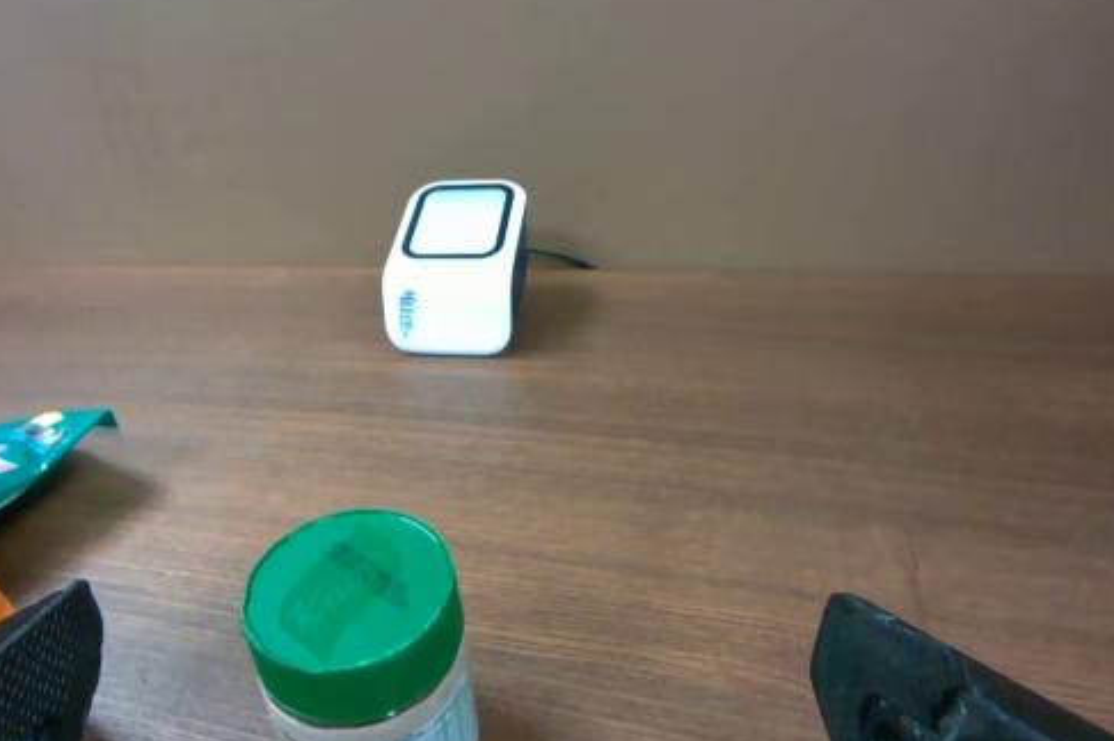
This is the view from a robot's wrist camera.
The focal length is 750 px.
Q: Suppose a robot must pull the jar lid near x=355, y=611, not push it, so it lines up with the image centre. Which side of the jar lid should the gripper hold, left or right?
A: right
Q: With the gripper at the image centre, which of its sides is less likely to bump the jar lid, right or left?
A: right
